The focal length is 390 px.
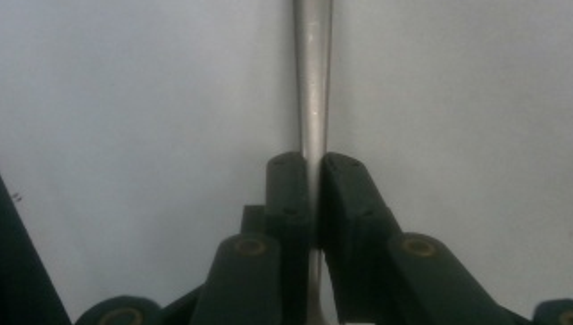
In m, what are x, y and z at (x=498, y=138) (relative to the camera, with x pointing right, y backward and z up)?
(0.066, -0.121, 0.007)

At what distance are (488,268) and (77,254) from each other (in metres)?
0.130

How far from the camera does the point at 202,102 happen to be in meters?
0.119

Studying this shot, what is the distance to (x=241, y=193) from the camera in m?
0.121

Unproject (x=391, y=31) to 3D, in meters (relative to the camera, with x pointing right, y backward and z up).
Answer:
(0.032, -0.118, 0.040)

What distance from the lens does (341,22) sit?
0.387 ft

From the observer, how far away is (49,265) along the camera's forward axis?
12.2cm

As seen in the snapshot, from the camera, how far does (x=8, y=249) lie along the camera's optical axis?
121mm

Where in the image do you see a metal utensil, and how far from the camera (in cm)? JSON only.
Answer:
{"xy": [313, 50], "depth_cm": 9.0}

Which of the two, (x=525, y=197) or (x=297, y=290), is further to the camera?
(x=525, y=197)

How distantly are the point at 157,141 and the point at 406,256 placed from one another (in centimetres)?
8.3

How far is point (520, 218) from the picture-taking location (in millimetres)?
122

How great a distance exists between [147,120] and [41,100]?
0.110 feet

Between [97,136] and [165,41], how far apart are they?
0.036 m

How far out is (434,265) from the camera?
0.211 ft

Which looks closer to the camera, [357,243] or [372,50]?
[357,243]

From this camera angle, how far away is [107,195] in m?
0.120

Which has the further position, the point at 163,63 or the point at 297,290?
the point at 163,63
